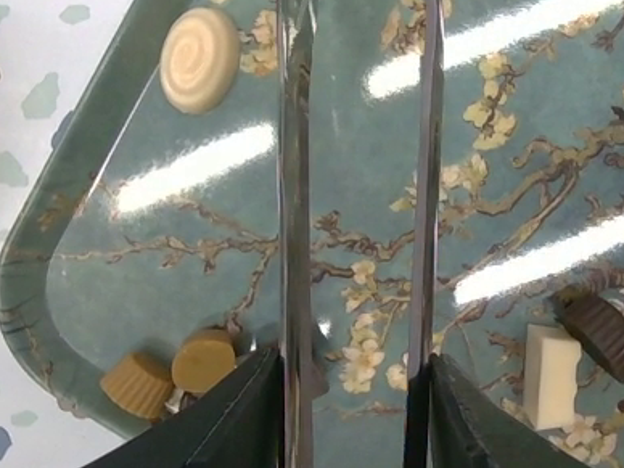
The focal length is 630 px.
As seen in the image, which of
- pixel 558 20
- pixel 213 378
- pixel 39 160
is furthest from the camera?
pixel 39 160

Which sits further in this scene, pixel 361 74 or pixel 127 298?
pixel 127 298

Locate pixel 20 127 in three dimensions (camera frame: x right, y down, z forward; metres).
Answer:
(-0.113, -0.041, 0.262)

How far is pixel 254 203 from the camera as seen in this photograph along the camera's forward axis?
246 millimetres

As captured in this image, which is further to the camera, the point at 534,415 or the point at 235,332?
the point at 235,332

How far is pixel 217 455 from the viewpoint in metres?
0.087

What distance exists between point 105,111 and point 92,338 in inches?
3.57

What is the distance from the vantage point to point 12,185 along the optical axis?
0.265 metres

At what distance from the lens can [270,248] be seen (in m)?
0.247

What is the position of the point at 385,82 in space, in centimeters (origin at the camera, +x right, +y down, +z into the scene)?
(2.7, -5.6, 23.3)

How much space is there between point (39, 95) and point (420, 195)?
0.502 feet

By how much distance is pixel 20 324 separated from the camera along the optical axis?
25.5 cm

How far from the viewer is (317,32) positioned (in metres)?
0.235

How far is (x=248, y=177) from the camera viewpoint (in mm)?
245

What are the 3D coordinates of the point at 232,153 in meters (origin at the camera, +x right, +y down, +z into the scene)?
(-0.030, -0.030, 0.245)

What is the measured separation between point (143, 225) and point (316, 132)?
3.03 inches

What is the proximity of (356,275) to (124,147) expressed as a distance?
102mm

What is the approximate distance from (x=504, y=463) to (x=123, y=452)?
53mm

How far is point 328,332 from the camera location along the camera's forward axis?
9.79 inches

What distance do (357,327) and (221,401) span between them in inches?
5.57

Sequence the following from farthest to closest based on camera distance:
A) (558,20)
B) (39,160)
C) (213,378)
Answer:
(39,160) → (213,378) → (558,20)

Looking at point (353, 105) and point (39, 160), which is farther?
point (39, 160)

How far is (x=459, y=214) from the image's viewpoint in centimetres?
23.5
